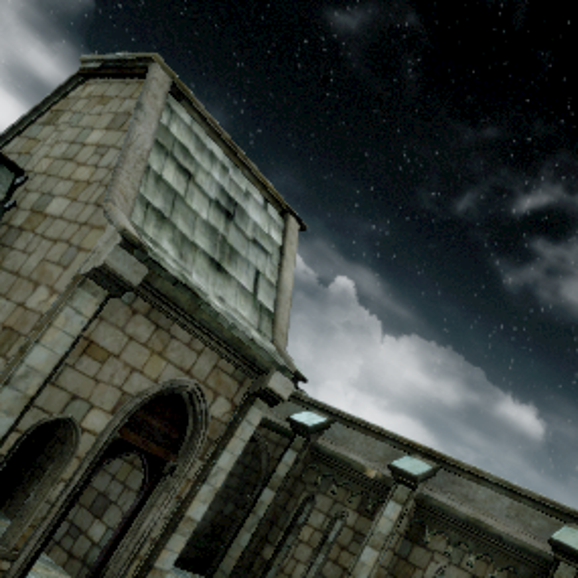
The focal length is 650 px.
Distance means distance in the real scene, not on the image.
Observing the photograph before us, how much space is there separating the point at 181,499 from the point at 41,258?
14.6 feet

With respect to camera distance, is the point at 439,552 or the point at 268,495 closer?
the point at 439,552

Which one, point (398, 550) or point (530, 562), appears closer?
point (530, 562)

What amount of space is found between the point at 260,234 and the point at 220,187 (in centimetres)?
131

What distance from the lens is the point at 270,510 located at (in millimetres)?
14846

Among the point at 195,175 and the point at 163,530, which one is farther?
the point at 195,175

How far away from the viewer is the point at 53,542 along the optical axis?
1293 cm

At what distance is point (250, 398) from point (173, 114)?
519cm

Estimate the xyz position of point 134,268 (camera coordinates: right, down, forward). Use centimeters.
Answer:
(-202, -25, 950)

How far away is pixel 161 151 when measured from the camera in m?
11.5

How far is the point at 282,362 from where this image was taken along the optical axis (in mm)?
11730

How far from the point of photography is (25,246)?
10.8 meters

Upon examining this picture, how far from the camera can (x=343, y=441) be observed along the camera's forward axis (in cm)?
1513

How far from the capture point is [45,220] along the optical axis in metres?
11.0

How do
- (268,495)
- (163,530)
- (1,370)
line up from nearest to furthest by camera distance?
1. (1,370)
2. (163,530)
3. (268,495)

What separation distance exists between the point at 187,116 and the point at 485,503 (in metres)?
9.34

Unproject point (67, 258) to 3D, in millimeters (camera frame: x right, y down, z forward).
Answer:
(-2986, -394, 9874)

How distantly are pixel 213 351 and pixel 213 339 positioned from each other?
10.8 inches

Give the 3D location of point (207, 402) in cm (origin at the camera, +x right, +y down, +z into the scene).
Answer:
(-125, 192, 1112)

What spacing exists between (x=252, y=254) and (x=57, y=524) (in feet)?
18.5

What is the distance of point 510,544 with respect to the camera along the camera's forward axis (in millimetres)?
11378

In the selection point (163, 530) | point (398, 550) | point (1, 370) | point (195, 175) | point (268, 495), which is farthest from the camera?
point (268, 495)

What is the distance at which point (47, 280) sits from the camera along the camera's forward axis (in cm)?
982
